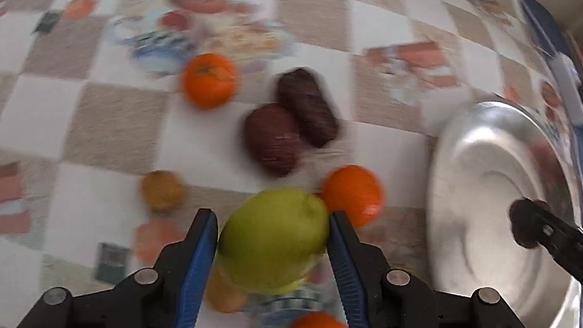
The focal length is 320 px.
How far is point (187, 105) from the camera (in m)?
0.209
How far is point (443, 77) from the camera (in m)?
0.262
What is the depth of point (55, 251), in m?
0.154
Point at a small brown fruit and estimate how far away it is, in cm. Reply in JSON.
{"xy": [161, 190], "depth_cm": 16.5}
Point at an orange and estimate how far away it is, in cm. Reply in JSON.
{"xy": [209, 80], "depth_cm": 18.8}
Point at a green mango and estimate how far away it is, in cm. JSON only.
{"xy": [273, 239], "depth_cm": 9.9}
